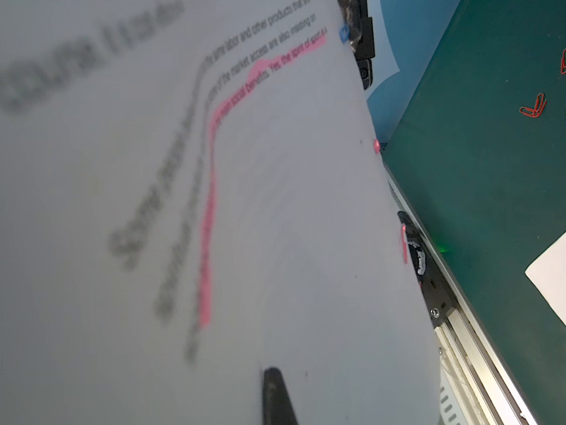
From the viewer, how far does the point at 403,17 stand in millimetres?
638

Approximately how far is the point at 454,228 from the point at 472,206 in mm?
44

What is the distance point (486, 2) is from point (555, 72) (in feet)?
0.65

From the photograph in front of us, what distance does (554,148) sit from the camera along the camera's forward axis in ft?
1.35

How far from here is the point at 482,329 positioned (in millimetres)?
463

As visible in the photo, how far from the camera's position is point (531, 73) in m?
0.45

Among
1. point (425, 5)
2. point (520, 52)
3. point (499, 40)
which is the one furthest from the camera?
point (425, 5)

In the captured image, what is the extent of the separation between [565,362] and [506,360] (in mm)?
67

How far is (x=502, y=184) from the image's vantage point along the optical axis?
0.47 m

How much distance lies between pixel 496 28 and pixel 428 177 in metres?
0.23

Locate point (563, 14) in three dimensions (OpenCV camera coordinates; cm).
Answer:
(33.3, -22.2, 42.4)

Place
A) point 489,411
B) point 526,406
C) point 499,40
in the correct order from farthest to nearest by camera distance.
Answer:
1. point 499,40
2. point 489,411
3. point 526,406

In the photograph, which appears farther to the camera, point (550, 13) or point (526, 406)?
point (550, 13)

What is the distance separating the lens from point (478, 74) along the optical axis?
0.54 metres

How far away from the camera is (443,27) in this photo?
64.6 cm

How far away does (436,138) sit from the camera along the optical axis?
61.2cm

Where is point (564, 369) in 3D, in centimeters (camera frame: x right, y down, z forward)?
(28.3, 14.9, 36.9)

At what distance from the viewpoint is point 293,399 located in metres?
0.08

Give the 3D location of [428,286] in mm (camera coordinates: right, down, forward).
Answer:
(225, 108, 550)

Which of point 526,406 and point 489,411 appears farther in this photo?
point 489,411

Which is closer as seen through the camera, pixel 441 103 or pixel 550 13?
pixel 550 13

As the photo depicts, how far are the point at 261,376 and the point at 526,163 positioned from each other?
0.49 m

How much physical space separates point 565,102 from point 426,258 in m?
0.26
